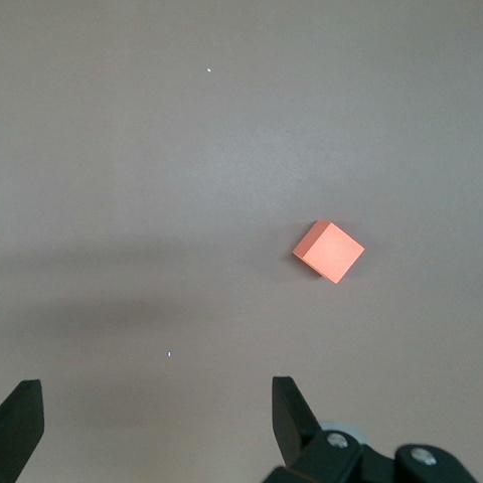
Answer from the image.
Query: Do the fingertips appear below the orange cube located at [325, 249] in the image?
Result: Yes.
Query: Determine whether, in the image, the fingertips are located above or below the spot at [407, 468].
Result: In the image, the fingertips are above the spot at [407, 468].
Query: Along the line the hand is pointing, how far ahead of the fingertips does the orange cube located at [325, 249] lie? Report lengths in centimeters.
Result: Around 36.5 cm to go.
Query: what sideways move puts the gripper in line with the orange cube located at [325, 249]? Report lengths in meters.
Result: Looks like 0.207 m to the right.
